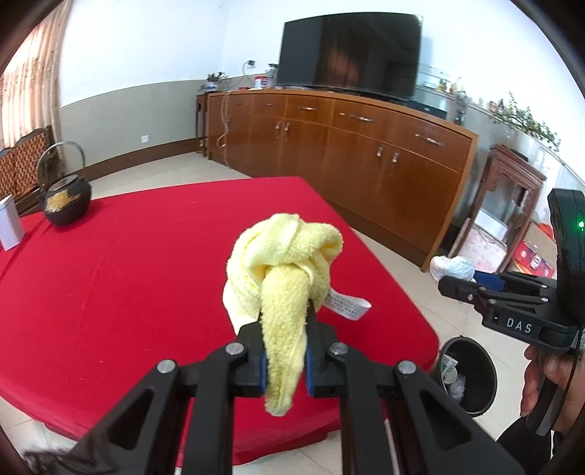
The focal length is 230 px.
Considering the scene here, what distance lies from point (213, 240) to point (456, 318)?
108.4cm

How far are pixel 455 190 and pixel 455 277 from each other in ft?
3.062

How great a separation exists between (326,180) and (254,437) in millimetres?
1328

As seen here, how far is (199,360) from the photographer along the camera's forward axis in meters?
0.181

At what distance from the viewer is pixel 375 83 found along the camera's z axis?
103.1cm

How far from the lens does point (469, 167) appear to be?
2.249 ft

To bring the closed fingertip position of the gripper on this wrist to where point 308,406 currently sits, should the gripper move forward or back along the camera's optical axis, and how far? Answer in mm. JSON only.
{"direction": "forward", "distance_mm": 31}

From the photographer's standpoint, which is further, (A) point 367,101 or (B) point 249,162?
(B) point 249,162

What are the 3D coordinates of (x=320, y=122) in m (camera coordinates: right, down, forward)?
(0.199, -0.749, 1.157)

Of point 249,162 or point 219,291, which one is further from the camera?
point 249,162

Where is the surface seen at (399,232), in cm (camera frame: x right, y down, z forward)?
(60.7, -8.7, 109.0)

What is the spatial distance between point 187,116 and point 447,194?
2.740 m

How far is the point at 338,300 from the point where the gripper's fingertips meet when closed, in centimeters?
3.5

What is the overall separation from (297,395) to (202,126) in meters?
2.764

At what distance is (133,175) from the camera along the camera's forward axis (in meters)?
1.818

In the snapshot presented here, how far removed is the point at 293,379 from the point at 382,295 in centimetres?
22.7

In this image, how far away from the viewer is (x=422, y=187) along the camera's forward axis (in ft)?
2.951

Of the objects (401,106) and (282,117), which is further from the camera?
(282,117)

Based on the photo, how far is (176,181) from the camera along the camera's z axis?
5.593 ft

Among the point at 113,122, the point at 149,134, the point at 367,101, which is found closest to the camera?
the point at 367,101

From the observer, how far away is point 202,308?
0.754ft

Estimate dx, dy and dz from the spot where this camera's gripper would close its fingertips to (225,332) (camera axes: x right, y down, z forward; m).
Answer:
(-0.061, 0.050, 0.080)

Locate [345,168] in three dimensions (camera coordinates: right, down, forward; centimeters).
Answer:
(33.4, -45.4, 117.9)

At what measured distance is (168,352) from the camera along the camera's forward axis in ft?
0.591

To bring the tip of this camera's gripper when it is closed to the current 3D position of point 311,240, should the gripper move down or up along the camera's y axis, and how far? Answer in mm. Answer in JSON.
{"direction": "up", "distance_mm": 39}

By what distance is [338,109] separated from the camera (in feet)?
3.410

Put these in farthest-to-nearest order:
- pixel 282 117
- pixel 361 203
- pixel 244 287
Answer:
pixel 282 117, pixel 361 203, pixel 244 287
